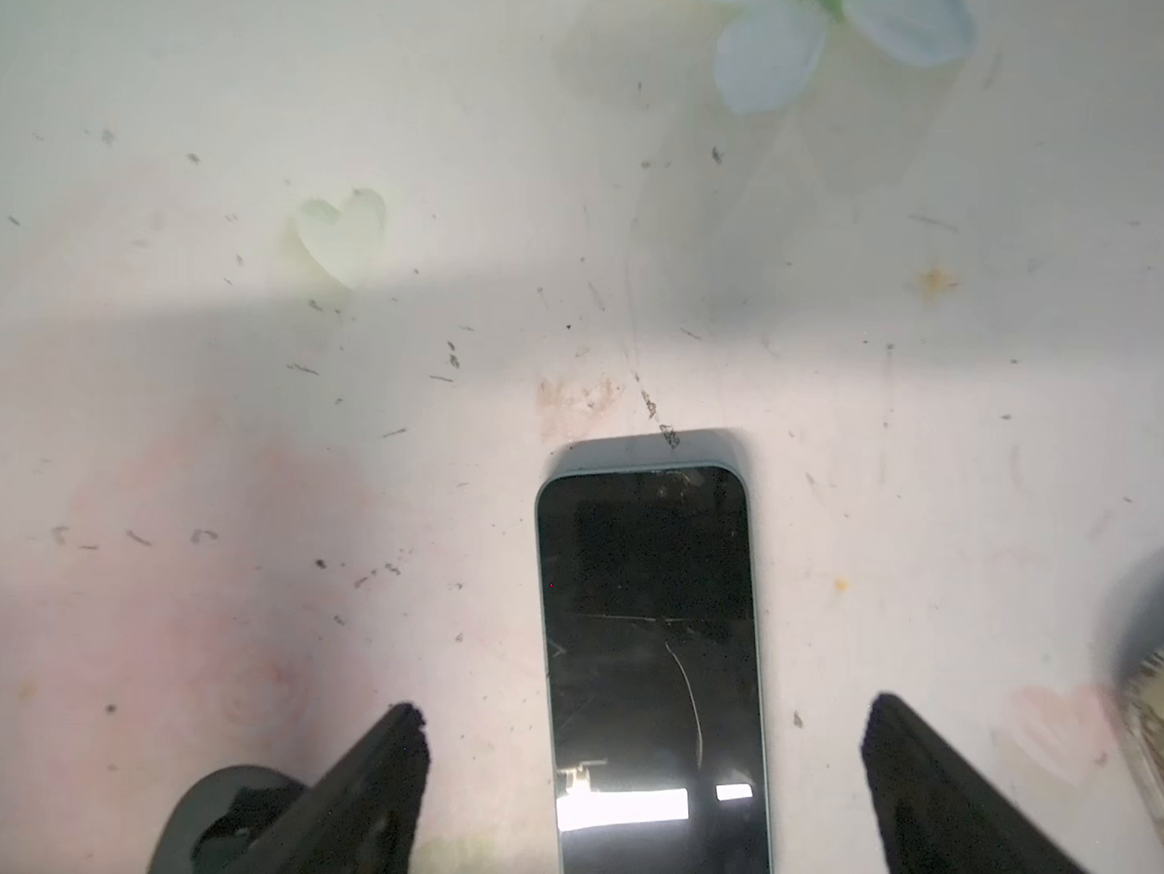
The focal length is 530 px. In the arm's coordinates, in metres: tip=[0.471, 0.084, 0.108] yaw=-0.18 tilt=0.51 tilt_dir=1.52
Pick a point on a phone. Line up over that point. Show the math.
Phone: at (648, 583)
Going straight down, the gripper lands at: (649, 594)
Gap right in the image: about -0.001 m
Gap up in the image: about 0.004 m
Image right, in the arm's axes = (cos(yaw), sin(yaw)) = (cos(-0.18), sin(-0.18)) = (0.984, -0.179)
Image up, in the arm's axes = (-sin(yaw), cos(yaw)) = (0.179, 0.984)
Move = gap right * image right + gap up * image up = -0.001 * (0.984, -0.179) + 0.004 * (0.179, 0.984) = (0.000, 0.004) m
Goal = tip + move = (0.471, 0.084) + (0.000, 0.004) = (0.471, 0.088) m
Length of the move = sqrt(0.000^2 + 0.004^2) = 0.004 m
Lined up before the move (within 0.02 m)? 0.004 < 0.02, so yes
